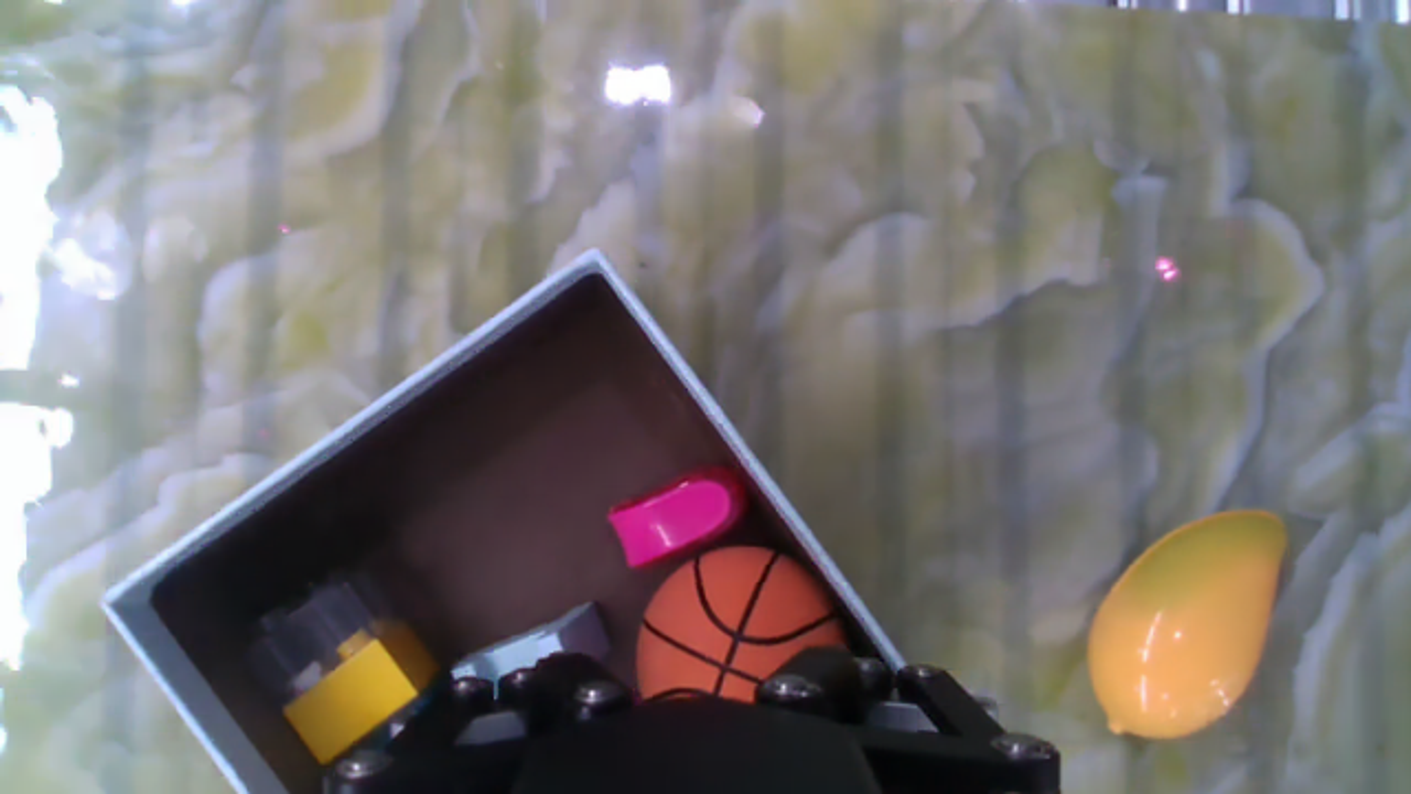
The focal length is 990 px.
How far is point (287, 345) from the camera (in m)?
0.308
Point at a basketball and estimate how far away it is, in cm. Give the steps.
Location: (741, 609)
Endpoints: (644, 624), (841, 624)
Span in the image = 841 - 644 = 197 px
Actual span ≈ 5.3 cm
Distance = focal length * actual span / span in the image = 990 * 5.3 / 197 = 26.6 cm
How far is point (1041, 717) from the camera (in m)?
0.318
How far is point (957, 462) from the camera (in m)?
0.321
